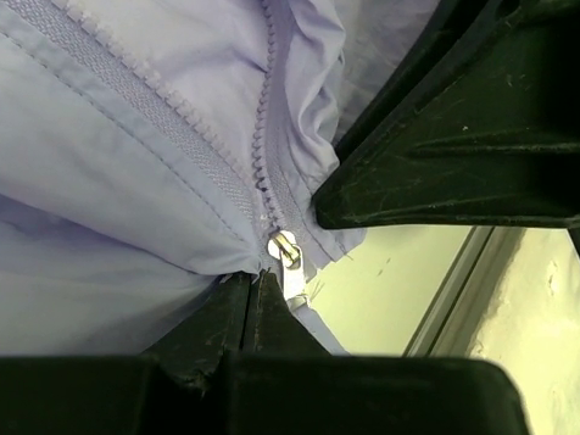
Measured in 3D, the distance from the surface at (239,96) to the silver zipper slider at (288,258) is 55 mm.
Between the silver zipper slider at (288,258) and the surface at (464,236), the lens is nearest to the silver zipper slider at (288,258).
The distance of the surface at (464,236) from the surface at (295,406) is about 230 mm.
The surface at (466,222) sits 150 mm from the camera.
